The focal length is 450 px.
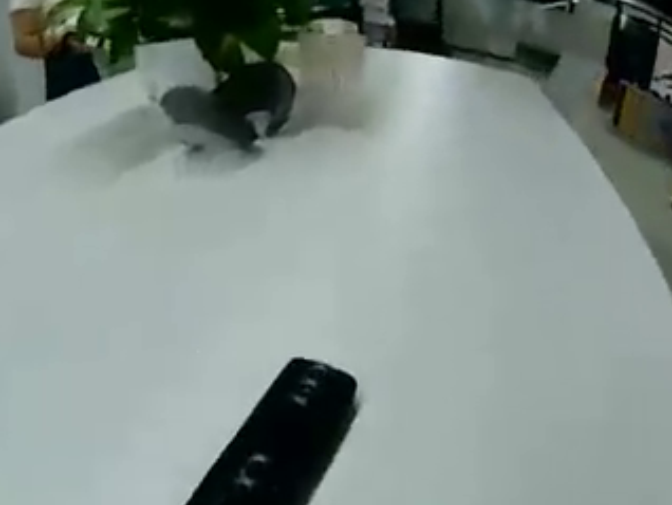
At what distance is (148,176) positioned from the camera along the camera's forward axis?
16.84 inches

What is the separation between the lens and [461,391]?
21.5cm

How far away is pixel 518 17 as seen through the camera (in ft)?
14.836

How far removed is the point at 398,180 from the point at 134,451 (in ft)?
1.097

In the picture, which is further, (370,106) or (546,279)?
(370,106)

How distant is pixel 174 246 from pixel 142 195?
0.108m

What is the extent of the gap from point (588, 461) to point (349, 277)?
0.596ft

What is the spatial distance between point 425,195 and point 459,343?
0.616 ft

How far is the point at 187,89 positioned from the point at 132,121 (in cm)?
25.7

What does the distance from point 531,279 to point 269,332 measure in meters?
0.194

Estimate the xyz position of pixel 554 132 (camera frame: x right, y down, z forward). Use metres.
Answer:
(0.374, -0.223, 0.685)

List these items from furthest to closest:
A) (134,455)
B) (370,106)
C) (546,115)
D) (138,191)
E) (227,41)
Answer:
(546,115) → (370,106) → (227,41) → (138,191) → (134,455)

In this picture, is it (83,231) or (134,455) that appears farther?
(83,231)

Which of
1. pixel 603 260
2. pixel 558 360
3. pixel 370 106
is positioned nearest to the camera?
pixel 558 360

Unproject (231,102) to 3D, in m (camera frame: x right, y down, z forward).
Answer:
(-0.117, -0.185, 0.509)

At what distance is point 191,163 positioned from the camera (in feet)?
1.472

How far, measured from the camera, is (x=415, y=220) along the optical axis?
36.1 centimetres

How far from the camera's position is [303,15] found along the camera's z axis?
51.4 cm

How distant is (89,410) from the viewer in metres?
0.188

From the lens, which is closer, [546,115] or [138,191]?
[138,191]

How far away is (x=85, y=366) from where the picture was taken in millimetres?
213

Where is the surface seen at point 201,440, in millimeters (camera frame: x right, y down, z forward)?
(-60, 83, 181)

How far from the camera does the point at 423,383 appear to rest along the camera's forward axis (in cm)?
21.9
